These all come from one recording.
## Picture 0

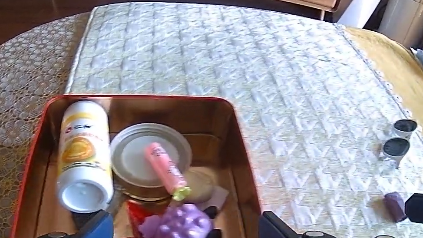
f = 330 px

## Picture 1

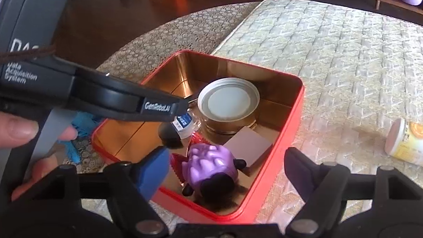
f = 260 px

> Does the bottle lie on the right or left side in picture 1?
right
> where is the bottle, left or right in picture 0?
left
